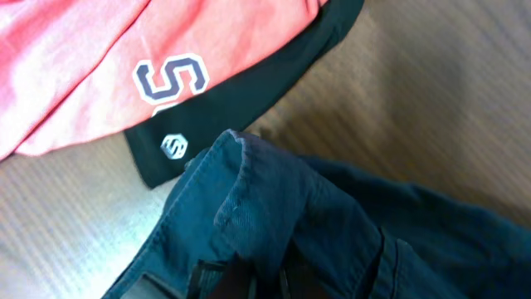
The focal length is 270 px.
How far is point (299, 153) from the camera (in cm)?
20.5
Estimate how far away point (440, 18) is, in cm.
21.2
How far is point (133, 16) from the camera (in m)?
0.191
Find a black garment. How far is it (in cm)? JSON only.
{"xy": [226, 108], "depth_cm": 20.3}
